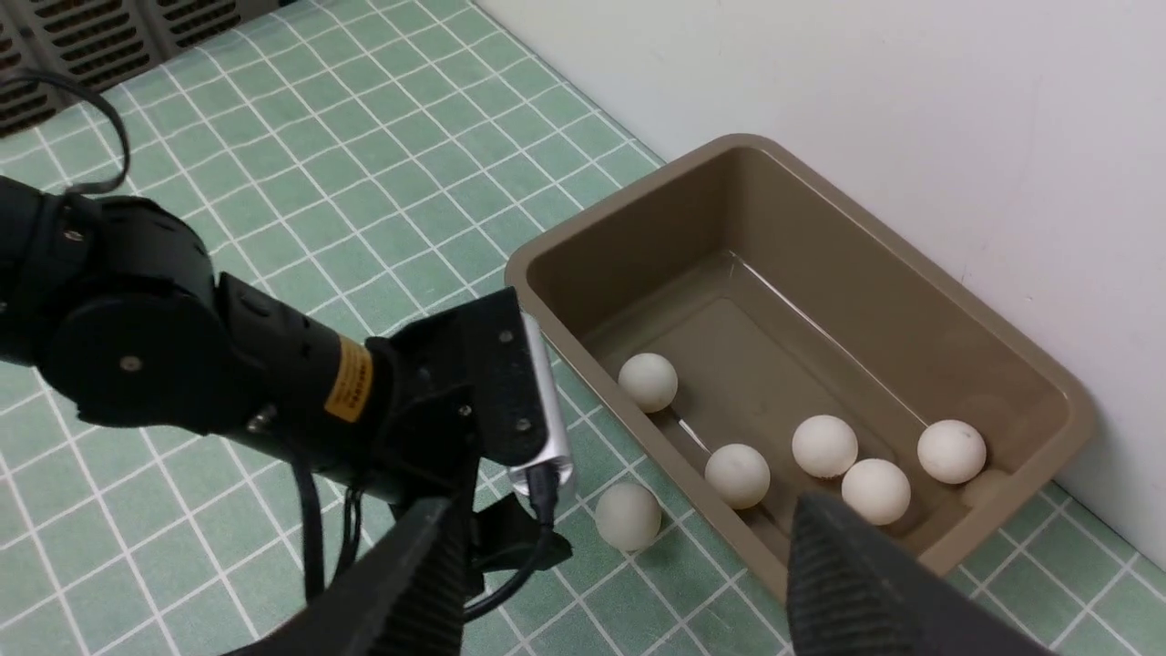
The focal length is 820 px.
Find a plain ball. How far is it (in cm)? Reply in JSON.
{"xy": [734, 470], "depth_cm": 49.8}
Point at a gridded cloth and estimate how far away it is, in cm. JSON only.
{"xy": [366, 144], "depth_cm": 70.4}
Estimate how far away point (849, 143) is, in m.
0.536
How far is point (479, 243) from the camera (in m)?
0.646
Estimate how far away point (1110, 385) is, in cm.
47.3
